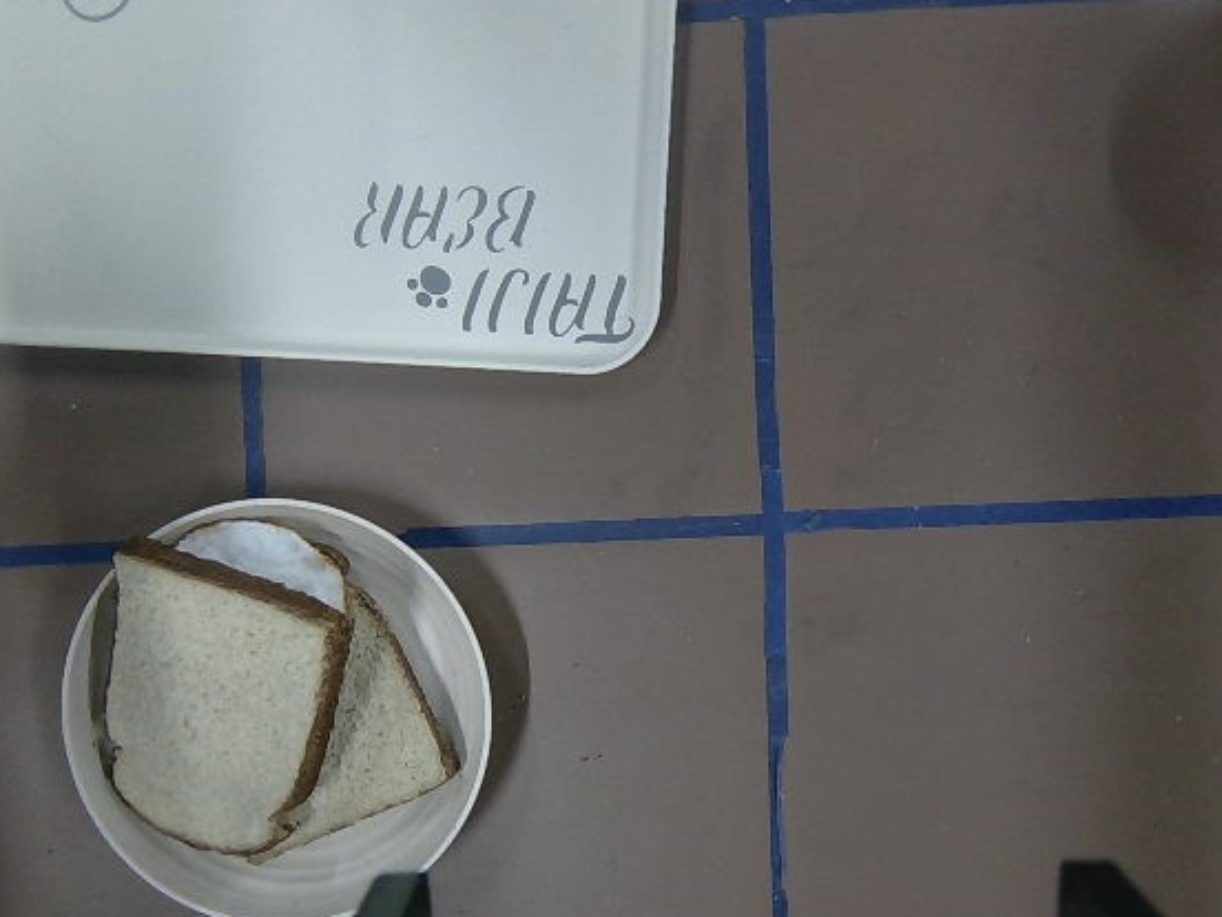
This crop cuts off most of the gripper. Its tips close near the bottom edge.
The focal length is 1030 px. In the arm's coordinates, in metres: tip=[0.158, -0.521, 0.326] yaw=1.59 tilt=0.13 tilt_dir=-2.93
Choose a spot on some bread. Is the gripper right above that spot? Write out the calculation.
Bread: at (226, 661)
Spot straight below the gripper: (709, 650)
Offset right in the image ≈ -0.213 m
Offset up in the image ≈ 0.004 m
Image right, in the arm's axes = (cos(yaw), sin(yaw)) = (cos(1.59), sin(1.59)) = (-0.019, 1.000)
Image up, in the arm's axes = (-sin(yaw), cos(yaw)) = (-1.000, -0.019)
Move = offset right × image right + offset up × image up = -0.213 × (-0.019, 1.000) + 0.004 × (-1.000, -0.019) = (0.000, -0.213) m
Target = tip + move = (0.158, -0.521) + (0.000, -0.213) = (0.158, -0.734) m
Length of the move = √(0.000² + (-0.213)²) = 0.213 m
Lined up (within 0.02 m)? 0.213 ≥ 0.02, so no
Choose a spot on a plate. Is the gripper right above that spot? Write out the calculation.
Plate: at (311, 884)
Spot straight below the gripper: (709, 650)
Offset right in the image ≈ -0.192 m
Offset up in the image ≈ -0.107 m
Image right, in the arm's axes = (cos(yaw), sin(yaw)) = (cos(1.59), sin(1.59)) = (-0.019, 1.000)
Image up, in the arm's axes = (-sin(yaw), cos(yaw)) = (-1.000, -0.019)
Move = offset right × image right + offset up × image up = -0.192 × (-0.019, 1.000) + (-0.107) × (-1.000, -0.019) = (0.111, -0.190) m
Target = tip + move = (0.158, -0.521) + (0.111, -0.190) = (0.269, -0.711) m
Length of the move = √(0.111² + (-0.190)²) = 0.220 m
Lined up (within 0.02 m)? 0.220 ≥ 0.02, so no
